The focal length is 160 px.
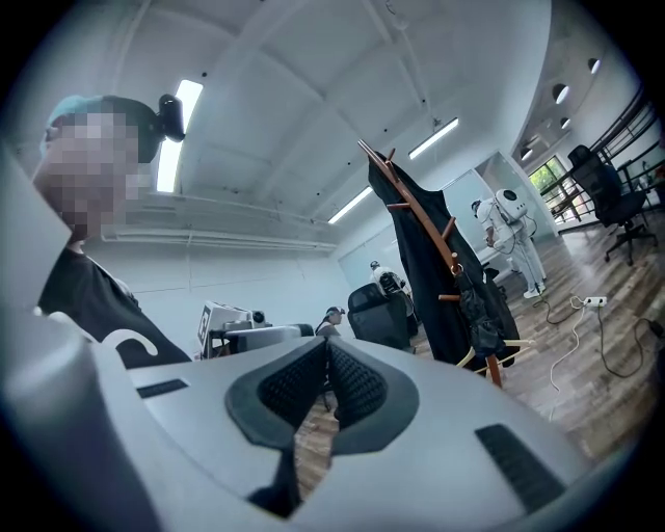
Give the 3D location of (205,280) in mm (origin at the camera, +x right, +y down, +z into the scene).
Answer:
(-2236, 337, 2338)

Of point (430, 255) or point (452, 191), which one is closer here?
point (430, 255)

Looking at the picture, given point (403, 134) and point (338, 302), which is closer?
point (403, 134)

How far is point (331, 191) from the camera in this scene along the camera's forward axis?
12.330 feet

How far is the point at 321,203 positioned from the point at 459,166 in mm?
3585

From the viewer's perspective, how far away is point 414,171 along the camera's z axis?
11.329 ft

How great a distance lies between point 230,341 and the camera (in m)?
0.17

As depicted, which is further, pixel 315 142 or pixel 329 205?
pixel 329 205

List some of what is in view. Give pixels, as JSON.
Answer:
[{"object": "umbrella", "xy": [480, 312]}]

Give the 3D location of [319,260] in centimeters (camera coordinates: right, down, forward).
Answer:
(-35.4, -2.4, 461.9)

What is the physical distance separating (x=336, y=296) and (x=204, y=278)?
3191mm

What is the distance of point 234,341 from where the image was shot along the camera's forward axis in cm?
15.9

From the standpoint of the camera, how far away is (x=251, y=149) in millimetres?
2089

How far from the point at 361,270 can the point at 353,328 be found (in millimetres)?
3276

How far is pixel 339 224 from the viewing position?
186.98 inches

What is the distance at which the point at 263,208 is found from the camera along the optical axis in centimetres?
269.7

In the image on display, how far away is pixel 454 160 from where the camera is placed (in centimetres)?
279.5

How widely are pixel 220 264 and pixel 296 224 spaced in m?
2.06
